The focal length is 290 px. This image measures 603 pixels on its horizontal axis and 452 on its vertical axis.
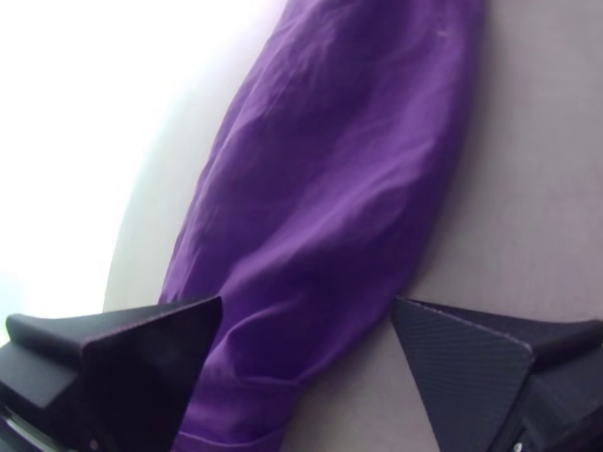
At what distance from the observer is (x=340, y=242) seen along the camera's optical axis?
4.55 inches

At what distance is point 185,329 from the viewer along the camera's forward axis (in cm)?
7.8

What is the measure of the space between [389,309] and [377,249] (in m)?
0.029

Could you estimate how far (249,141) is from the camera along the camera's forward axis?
14.9 cm

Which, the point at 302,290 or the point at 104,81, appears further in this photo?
the point at 104,81

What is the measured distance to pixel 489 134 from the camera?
112 mm

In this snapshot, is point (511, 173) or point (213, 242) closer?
point (511, 173)

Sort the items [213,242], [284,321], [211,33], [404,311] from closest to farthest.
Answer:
[404,311], [284,321], [213,242], [211,33]

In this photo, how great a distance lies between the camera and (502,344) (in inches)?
1.76

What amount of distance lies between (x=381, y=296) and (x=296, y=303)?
3.7 cm

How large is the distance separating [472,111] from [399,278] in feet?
0.303

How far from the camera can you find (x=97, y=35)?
371mm

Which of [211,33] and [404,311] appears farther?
[211,33]

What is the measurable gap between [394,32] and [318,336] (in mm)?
173

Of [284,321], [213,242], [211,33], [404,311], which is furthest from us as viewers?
[211,33]

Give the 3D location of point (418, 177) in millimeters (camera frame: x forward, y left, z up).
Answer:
(110, -48, 20)

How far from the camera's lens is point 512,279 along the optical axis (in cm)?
9.3

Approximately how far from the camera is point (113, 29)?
0.391 m

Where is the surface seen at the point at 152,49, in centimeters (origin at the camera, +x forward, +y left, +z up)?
(46.6, 31.6, 37.3)

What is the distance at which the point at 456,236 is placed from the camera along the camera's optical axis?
0.113m

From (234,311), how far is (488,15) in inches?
9.14

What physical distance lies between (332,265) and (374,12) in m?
0.154

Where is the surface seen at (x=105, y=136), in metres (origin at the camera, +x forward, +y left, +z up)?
(0.444, 0.376, 0.175)
